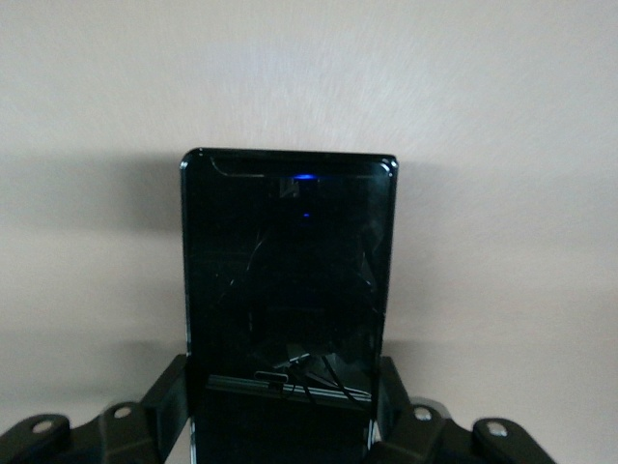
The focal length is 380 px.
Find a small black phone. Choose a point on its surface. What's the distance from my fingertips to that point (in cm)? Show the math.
Where the fingertips would meet: at (286, 369), depth ≈ 16.4 cm
Small black phone: at (288, 229), depth ≈ 12.3 cm
Ahead = object depth - fingertip depth = 12.3 - 16.4 = -4.1 cm
Right of the fingertips ≈ 0.3 cm
Down from the fingertips ≈ -6.1 cm
Straight-line distance = √(ahead² + right² + down²) = √((-4.1)² + 0.3² + (-6.1)²) = 7.4 cm
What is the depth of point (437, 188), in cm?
14.9
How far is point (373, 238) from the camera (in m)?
0.123
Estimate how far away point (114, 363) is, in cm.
16.1
